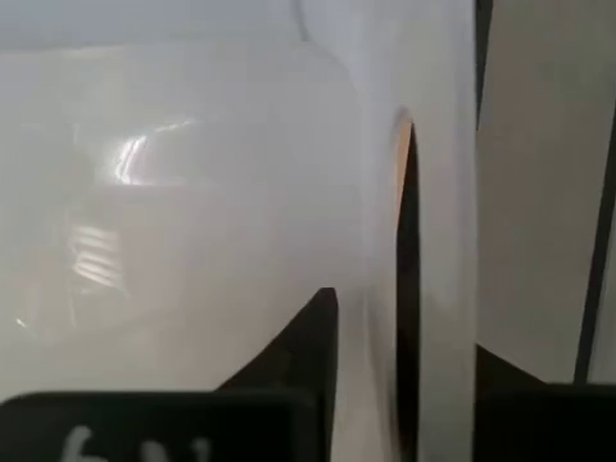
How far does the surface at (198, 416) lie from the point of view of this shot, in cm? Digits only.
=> 3.5
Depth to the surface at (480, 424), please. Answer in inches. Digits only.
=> 2.0
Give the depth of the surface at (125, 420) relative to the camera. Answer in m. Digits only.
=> 0.036
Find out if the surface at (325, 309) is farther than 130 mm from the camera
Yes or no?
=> No
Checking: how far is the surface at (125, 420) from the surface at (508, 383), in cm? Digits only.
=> 5.2
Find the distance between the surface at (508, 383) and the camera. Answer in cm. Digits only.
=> 6.0
